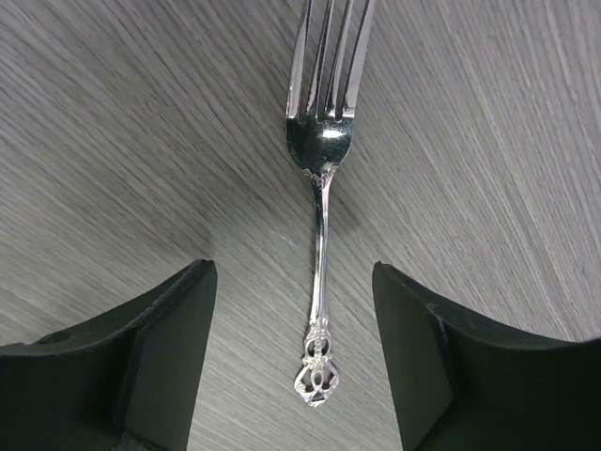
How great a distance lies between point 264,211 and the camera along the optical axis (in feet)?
0.506

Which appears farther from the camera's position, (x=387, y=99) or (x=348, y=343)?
(x=348, y=343)

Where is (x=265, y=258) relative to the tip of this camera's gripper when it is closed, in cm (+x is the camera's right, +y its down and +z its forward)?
(-1.3, -0.4, 1.5)

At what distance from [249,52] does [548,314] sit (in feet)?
0.729

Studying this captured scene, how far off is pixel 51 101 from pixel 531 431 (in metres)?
0.154

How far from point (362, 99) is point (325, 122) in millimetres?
17

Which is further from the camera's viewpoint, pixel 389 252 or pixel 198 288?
pixel 389 252

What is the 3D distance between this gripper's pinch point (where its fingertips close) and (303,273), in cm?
2.3

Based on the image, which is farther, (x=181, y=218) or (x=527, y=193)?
(x=527, y=193)

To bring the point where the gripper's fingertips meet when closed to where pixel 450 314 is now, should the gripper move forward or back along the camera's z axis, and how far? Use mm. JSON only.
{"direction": "back", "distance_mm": 57}

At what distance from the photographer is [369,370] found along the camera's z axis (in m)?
0.209

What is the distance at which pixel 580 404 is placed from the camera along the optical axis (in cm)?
4.6

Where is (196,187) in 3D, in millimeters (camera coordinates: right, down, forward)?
(-41, -16, 144)

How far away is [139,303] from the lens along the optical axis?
0.100 m

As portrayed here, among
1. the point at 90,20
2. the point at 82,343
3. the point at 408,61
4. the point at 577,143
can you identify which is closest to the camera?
the point at 82,343

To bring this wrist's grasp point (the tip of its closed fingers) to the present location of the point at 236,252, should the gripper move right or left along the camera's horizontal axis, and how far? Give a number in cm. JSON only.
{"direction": "left", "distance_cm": 2.5}

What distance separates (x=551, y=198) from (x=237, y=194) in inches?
6.07

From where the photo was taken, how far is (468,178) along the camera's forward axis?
16.7 centimetres

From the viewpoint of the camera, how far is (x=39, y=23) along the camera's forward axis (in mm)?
112

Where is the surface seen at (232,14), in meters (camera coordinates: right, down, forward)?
(-0.023, -0.070, 0.121)

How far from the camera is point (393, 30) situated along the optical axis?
0.436ft

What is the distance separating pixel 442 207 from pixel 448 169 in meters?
0.018

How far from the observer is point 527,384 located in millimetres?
51

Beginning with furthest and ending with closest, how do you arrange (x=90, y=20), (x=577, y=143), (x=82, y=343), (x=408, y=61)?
(x=577, y=143), (x=408, y=61), (x=90, y=20), (x=82, y=343)

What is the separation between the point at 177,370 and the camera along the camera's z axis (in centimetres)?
10.2

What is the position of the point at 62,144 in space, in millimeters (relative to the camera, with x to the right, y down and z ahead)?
(-84, -29, 128)

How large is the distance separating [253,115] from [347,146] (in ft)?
0.129
